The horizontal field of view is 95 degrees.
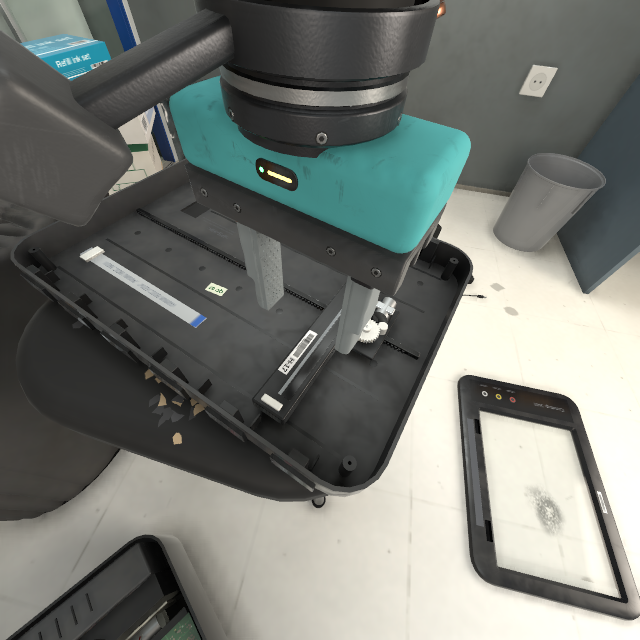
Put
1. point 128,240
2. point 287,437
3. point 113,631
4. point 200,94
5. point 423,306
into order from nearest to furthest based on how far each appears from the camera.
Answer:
point 200,94, point 287,437, point 423,306, point 128,240, point 113,631

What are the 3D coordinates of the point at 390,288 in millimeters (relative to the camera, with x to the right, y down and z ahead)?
(28, -12, 116)

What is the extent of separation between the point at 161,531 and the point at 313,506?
11.67 inches

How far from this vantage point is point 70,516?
1.875 feet

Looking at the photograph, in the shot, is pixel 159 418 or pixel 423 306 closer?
pixel 159 418

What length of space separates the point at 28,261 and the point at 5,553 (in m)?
0.593

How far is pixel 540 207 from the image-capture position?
39.18 inches

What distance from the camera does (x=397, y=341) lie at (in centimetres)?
30.2

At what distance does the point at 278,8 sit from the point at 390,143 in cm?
4.5

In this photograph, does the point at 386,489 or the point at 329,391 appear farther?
the point at 386,489

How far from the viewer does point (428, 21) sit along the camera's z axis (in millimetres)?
75

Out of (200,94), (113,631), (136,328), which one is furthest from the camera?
(113,631)

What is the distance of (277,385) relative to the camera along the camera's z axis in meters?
0.243

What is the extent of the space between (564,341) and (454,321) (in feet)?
1.088

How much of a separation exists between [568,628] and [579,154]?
1525mm

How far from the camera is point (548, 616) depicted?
52.5cm

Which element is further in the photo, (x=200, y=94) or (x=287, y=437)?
(x=287, y=437)

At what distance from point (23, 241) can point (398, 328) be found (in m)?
0.413

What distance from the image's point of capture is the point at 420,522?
598mm

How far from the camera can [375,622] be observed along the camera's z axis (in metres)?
0.508

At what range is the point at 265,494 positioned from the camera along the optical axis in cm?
23.4

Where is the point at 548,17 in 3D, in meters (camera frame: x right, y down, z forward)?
(0.726, -0.961, 0.930)

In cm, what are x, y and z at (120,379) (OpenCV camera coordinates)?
(-18.0, 5.4, 26.4)
